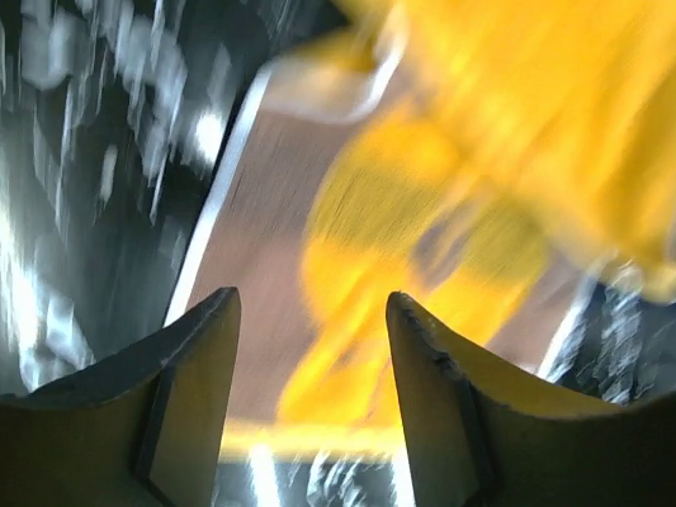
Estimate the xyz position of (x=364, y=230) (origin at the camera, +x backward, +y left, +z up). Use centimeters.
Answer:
(-24.7, -1.3, 1.2)

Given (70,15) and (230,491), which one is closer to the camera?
(70,15)

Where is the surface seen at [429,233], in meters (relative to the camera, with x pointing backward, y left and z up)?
(-0.263, -0.048, 0.010)

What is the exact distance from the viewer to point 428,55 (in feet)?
0.747

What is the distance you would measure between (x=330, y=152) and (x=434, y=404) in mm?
156

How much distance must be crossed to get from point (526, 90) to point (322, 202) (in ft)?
0.386

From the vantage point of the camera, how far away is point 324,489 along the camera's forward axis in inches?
11.56

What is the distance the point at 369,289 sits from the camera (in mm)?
259

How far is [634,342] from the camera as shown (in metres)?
0.380

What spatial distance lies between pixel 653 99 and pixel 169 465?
0.964ft

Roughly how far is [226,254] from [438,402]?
152 mm

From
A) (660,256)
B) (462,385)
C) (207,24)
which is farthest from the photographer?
(660,256)

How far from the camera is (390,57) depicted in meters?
0.224

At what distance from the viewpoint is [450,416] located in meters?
0.083

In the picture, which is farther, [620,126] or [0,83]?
[620,126]

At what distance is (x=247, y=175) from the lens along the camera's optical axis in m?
0.219

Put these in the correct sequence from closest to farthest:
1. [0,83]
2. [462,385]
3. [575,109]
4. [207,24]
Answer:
[462,385] < [0,83] < [207,24] < [575,109]

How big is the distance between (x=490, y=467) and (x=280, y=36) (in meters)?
0.194

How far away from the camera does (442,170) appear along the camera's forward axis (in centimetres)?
25.4

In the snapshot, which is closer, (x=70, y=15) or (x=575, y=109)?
(x=70, y=15)

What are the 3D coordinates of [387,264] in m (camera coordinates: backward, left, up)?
(-0.258, -0.025, -0.005)

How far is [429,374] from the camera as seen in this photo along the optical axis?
99mm

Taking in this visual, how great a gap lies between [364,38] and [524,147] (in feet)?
0.344
